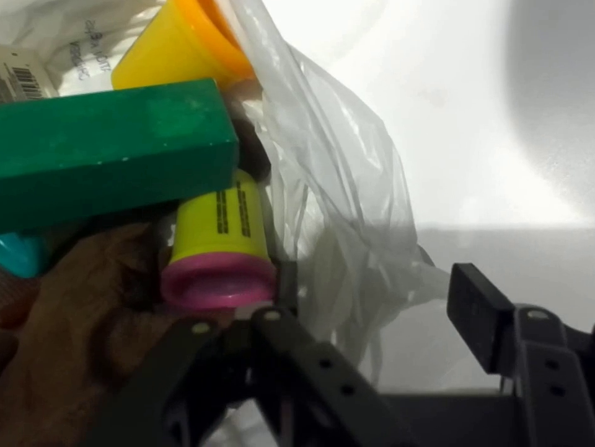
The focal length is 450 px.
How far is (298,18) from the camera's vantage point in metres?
0.22

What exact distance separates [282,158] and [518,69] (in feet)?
0.38

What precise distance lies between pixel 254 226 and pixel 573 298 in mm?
167

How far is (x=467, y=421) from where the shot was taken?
87 mm

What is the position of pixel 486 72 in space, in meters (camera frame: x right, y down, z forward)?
(0.087, -0.070, 0.211)

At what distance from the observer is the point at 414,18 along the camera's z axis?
8.24 inches

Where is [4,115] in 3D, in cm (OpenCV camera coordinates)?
(-10.2, -3.7, 15.7)

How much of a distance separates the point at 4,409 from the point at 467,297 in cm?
16.5

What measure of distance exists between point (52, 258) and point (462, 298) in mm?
176

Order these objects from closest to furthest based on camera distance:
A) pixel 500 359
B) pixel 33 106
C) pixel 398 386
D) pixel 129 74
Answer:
pixel 500 359, pixel 33 106, pixel 129 74, pixel 398 386

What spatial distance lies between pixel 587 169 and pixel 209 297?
18.6 centimetres

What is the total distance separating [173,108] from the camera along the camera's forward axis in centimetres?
17.5

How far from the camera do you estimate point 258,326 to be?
0.390ft

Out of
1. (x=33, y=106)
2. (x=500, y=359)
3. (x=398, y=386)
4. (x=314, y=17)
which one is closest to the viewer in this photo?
(x=500, y=359)

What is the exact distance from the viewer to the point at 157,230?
0.22 meters

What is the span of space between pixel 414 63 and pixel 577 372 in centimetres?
16.0

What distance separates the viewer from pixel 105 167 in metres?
0.16

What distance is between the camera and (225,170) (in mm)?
189

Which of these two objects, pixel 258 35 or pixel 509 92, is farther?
pixel 509 92

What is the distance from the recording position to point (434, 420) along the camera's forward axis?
8.8 cm

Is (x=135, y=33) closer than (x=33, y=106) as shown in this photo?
No

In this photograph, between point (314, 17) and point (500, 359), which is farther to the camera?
point (314, 17)

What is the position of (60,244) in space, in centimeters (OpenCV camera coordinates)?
(-10.8, 1.0, 20.6)
